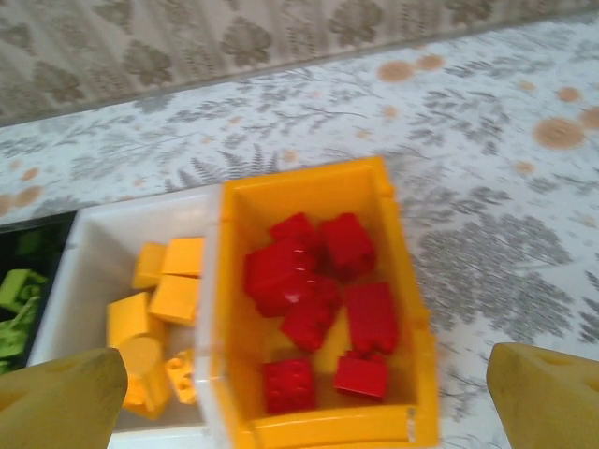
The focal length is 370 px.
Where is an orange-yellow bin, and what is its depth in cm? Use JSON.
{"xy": [323, 192], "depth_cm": 27.4}
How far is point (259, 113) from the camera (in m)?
0.430
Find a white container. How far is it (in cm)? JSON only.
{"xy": [109, 234], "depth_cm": 30.1}
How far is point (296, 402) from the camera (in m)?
0.234
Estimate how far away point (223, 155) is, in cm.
40.4
